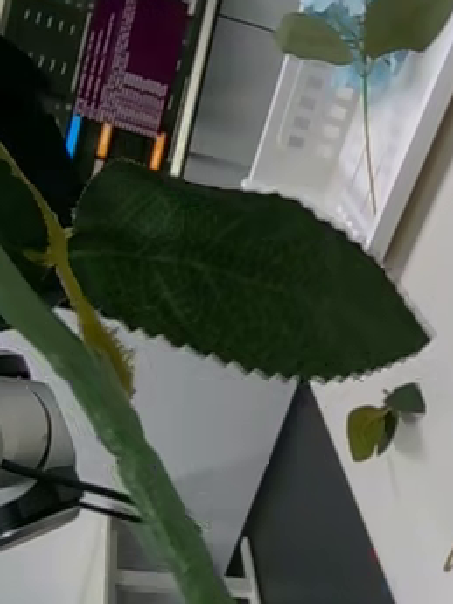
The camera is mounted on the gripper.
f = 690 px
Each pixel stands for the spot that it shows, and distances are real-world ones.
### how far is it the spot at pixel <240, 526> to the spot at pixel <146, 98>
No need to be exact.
About 2.2 meters

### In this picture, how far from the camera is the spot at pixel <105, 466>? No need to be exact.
About 3.1 meters

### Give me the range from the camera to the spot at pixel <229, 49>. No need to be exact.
About 2.3 meters

